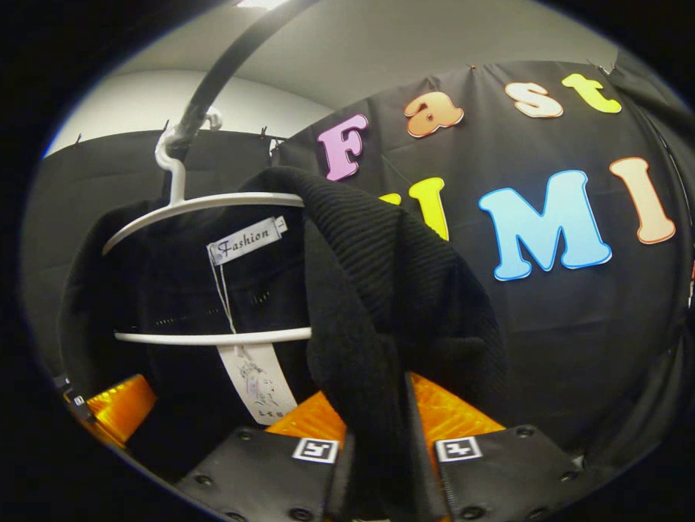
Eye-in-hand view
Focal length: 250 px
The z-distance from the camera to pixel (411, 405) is 9.2 cm.
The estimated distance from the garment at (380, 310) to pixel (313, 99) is 276.1 cm.
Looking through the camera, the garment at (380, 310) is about 11.1 cm away.
